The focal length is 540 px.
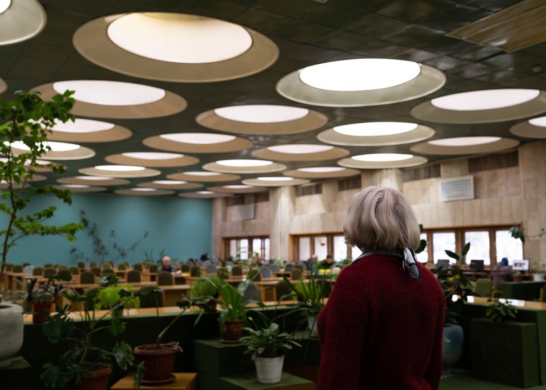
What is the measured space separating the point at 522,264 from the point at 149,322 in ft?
33.2

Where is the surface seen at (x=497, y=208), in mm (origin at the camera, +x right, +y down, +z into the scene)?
(5523, 336, 13320)

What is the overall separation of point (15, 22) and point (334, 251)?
14545mm

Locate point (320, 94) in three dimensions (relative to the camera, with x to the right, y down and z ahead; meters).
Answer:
(0.73, -1.55, 8.39)

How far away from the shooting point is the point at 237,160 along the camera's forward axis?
15.9m

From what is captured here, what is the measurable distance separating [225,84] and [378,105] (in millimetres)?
2612

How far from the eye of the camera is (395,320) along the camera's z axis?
1.41m

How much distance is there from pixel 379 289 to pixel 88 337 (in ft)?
8.63

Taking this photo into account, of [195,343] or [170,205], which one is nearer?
[195,343]

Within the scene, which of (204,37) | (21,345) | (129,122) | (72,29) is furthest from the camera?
(129,122)

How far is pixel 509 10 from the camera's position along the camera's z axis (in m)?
5.27

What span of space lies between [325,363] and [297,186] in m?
19.3

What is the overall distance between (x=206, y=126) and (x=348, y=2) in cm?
561

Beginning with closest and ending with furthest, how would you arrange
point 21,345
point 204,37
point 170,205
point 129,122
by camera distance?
point 21,345, point 204,37, point 129,122, point 170,205

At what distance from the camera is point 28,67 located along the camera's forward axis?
6930 mm

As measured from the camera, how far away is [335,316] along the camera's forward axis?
138cm

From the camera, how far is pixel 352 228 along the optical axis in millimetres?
1529

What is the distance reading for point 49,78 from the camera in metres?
7.40

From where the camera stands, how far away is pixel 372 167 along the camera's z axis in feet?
50.5

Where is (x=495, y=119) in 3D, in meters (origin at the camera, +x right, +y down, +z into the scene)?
(4.02, -1.37, 9.79)

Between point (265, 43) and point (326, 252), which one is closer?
point (265, 43)

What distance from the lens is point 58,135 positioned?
437 inches

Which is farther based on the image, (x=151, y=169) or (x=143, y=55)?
(x=151, y=169)
